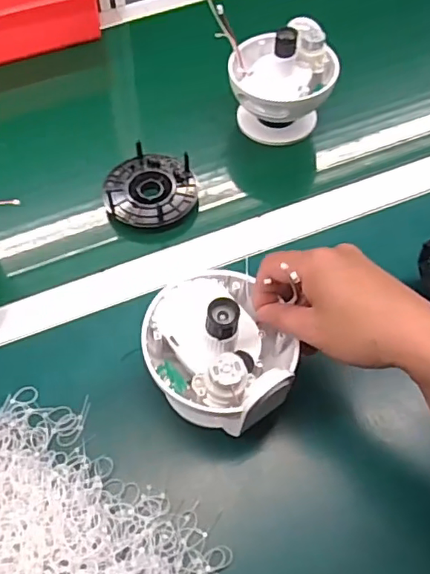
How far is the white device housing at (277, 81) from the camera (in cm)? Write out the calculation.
Edges: (293, 18), (292, 143)
True span ~ 14.3 cm
Span in the image = sqrt((293 - 292)**2 + (143 - 18)**2) = 125 px
Focal length ~ 540 px
Distance = focal length * true span / span in the image = 540 * 14.3 / 125 = 61.8 cm
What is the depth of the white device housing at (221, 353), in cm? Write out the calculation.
Edges: (170, 283), (265, 417)
True span ~ 12.3 cm
Span in the image = sqrt((265 - 170)**2 + (417 - 283)**2) = 164 px
Distance = focal length * true span / span in the image = 540 * 12.3 / 164 = 40.5 cm
